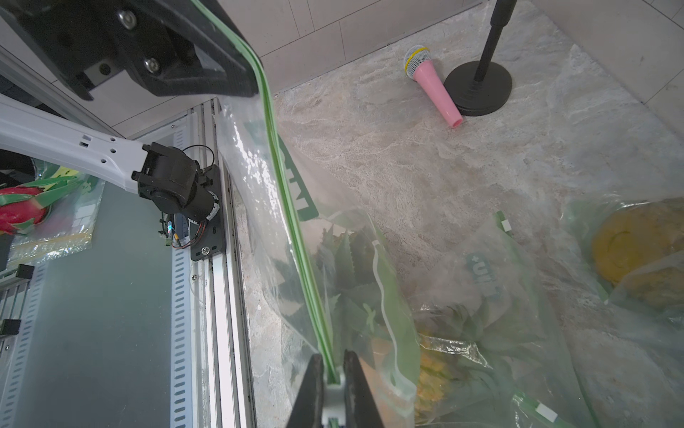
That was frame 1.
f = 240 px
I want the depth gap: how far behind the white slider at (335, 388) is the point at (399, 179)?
by 35.7 centimetres
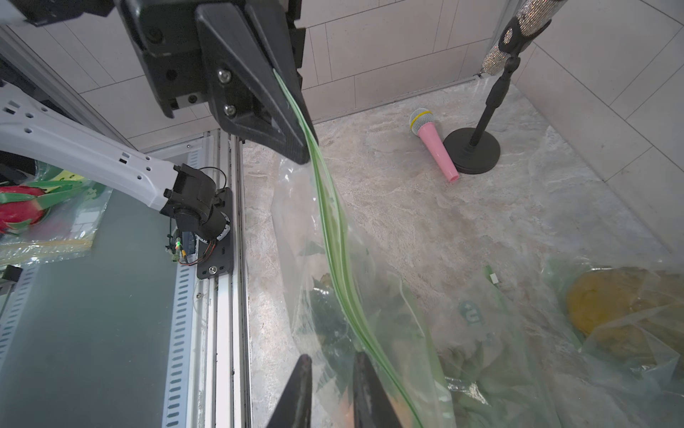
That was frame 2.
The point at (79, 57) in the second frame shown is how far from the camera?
51.2 centimetres.
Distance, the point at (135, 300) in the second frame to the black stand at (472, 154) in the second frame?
Straight line: 75.6 centimetres.
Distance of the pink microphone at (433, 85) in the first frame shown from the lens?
It's about 45.3 centimetres away.
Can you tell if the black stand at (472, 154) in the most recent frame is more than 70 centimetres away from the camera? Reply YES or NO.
NO
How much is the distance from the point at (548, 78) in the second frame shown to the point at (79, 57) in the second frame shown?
They're about 101.3 centimetres apart.
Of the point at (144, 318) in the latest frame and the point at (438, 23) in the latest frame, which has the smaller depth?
The point at (144, 318) in the latest frame is closer to the camera.
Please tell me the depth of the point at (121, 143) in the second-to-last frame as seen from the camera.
34.5 centimetres or so.
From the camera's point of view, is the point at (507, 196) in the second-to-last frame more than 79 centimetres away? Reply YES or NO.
NO
